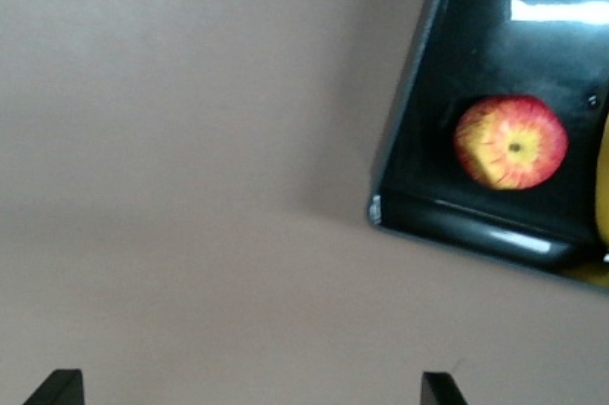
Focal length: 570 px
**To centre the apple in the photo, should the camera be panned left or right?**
right

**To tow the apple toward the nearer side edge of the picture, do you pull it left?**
no

